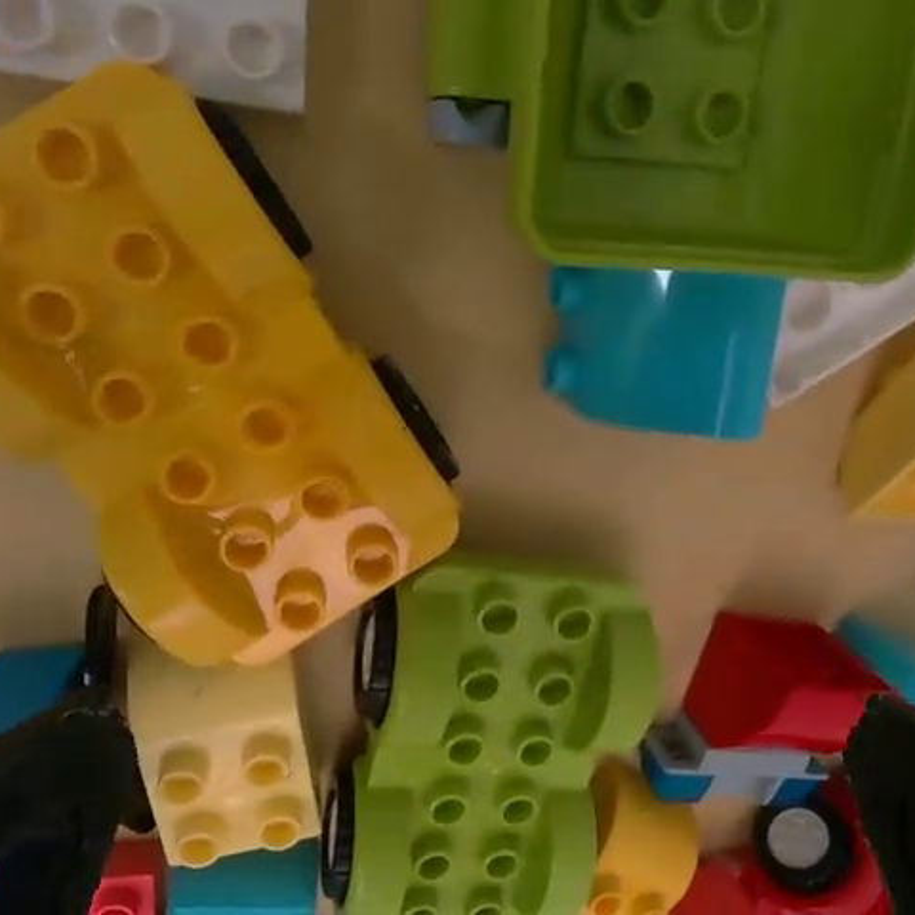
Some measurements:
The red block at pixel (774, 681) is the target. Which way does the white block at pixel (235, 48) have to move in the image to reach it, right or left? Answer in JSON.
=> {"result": "right"}
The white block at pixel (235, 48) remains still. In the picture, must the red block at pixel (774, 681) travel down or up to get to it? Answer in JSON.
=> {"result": "up"}
